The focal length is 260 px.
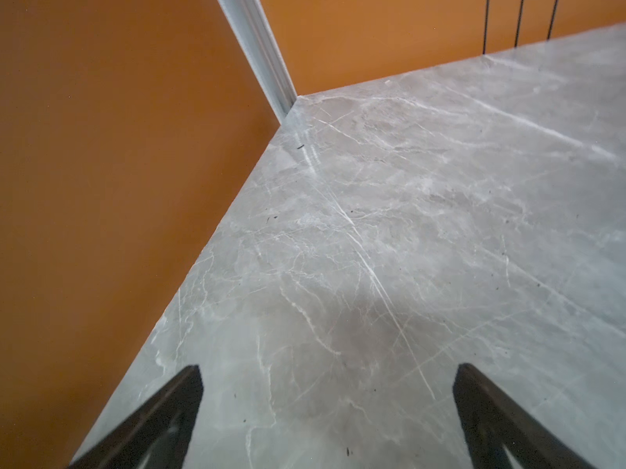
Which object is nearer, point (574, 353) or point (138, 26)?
point (574, 353)

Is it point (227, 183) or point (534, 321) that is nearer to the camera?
point (534, 321)

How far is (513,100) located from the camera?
0.273 metres

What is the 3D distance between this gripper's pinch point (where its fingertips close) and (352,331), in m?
0.109

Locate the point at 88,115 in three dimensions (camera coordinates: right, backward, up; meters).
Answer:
(-0.218, -0.270, 0.109)

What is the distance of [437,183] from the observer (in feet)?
0.816

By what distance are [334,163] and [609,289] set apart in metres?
0.266

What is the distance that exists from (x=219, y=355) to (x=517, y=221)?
0.873 ft

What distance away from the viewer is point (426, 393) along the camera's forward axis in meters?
0.158

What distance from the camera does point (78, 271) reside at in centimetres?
26.6

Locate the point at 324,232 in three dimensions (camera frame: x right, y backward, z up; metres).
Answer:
(0.012, -0.271, 0.002)

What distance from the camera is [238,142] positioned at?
0.439 meters

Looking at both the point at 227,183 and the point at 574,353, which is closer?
the point at 574,353

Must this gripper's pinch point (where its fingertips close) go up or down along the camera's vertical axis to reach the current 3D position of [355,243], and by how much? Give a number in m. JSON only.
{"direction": "up", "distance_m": 0.042}

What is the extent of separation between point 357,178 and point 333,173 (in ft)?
0.118

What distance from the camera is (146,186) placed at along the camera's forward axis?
31.7 cm

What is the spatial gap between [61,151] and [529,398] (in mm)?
397

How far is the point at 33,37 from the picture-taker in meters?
0.236

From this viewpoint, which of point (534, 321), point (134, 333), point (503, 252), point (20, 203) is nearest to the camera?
point (534, 321)

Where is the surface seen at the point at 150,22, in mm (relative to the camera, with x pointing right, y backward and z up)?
(-189, -316, 233)

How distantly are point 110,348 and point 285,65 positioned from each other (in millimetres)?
474

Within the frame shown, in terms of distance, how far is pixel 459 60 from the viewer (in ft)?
1.182

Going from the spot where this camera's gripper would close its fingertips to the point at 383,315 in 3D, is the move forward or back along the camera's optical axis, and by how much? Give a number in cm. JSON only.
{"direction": "forward", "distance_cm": 10.2}

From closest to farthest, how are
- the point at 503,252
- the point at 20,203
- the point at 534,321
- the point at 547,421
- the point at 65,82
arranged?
1. the point at 547,421
2. the point at 534,321
3. the point at 503,252
4. the point at 20,203
5. the point at 65,82

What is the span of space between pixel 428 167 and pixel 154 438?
10.89 inches

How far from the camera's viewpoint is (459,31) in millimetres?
353

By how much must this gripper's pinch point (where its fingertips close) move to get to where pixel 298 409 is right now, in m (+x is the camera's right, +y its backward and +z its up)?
(-0.014, -0.089, -0.063)
